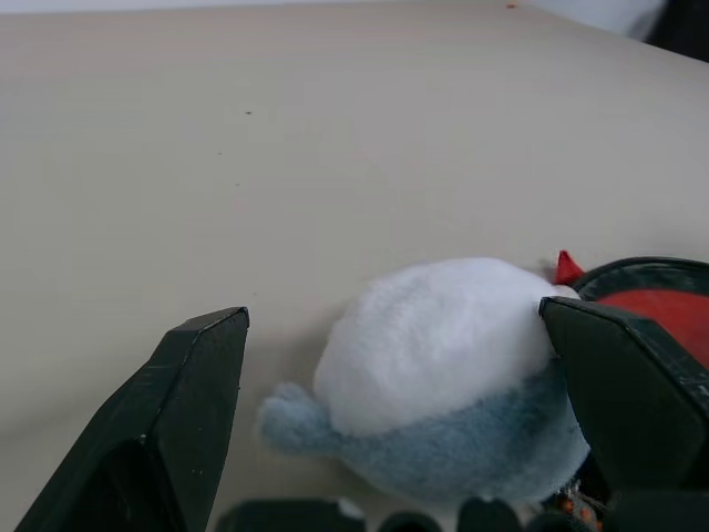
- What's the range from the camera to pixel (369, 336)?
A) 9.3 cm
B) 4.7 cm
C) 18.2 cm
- A
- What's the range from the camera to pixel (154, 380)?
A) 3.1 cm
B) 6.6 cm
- B
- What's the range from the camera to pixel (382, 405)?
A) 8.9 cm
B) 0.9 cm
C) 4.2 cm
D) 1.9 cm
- A
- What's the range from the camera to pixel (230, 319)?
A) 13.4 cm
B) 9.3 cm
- B
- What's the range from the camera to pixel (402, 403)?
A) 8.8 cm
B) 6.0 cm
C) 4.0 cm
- A
